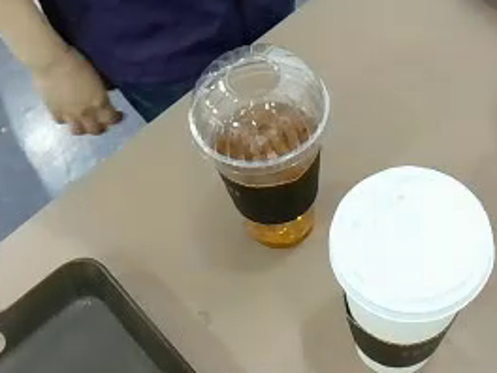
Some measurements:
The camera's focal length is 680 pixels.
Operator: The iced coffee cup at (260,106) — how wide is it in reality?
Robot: Close to 8.3 cm.
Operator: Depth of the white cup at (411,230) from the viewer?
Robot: Approximately 34.9 cm.
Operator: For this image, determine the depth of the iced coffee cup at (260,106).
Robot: The camera is 43.3 cm from the iced coffee cup at (260,106).
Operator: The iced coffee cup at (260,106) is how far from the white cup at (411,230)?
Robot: Roughly 13.5 cm in a straight line.
